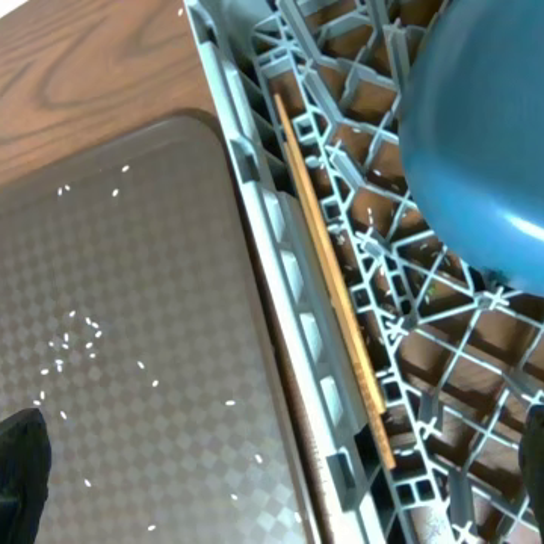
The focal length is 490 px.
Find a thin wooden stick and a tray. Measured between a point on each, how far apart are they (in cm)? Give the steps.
Thin wooden stick: pixel (361, 364), depth ≈ 32.6 cm
Tray: pixel (109, 310), depth ≈ 42.1 cm
Offset in the image plane ≈ 20.4 cm
Depth offset = 42.1 - 32.6 = 9.5 cm
Total distance = sqrt(offset in the image plane^2 + depth offset^2) = sqrt(20.4^2 + 9.5^2) = 22.5 cm
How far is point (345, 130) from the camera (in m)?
0.369
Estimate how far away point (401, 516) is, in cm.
32.4
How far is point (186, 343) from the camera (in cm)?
39.7
